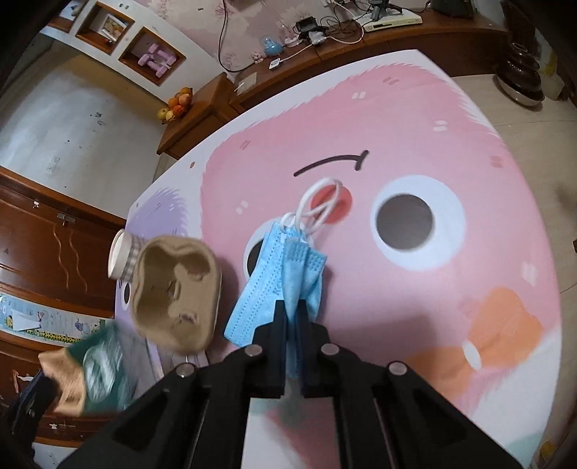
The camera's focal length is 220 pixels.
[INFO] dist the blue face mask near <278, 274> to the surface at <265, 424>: 5.2 inches.
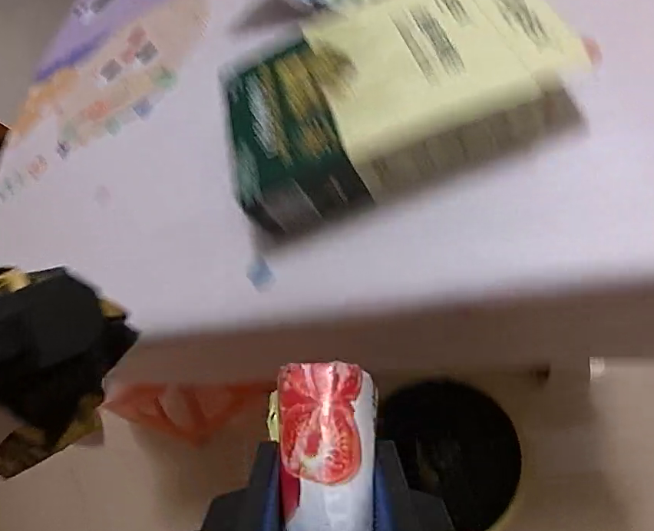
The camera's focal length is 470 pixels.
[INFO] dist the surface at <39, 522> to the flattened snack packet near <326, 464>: 58.0 inches.
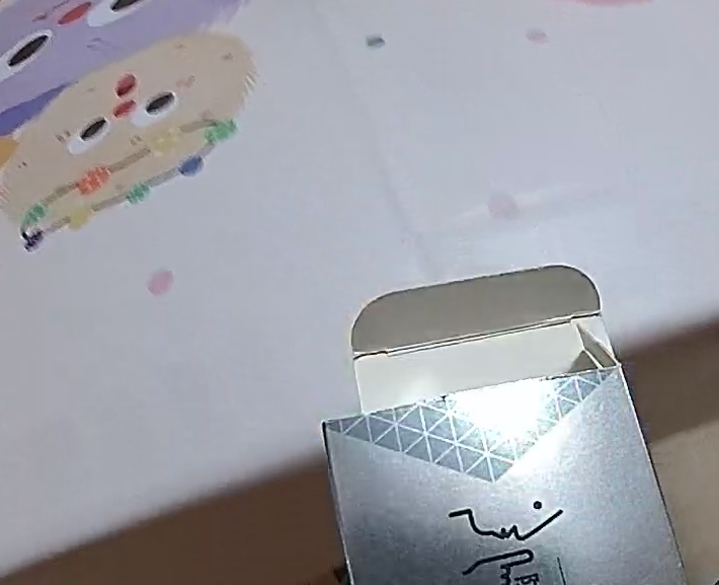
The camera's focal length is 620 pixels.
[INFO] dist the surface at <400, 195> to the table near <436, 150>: 1.2 inches.
